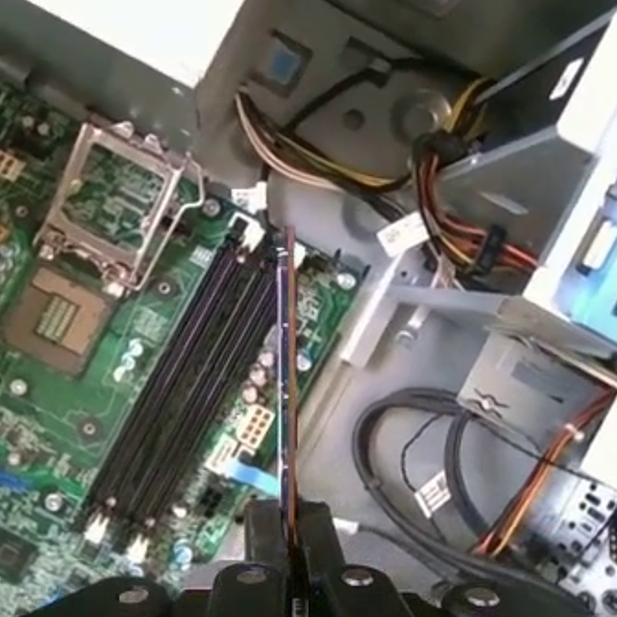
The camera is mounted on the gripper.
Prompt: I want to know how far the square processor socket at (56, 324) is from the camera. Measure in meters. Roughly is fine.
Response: 0.34 m from the camera.

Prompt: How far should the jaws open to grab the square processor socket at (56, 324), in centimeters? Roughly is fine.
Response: 4 cm or so.

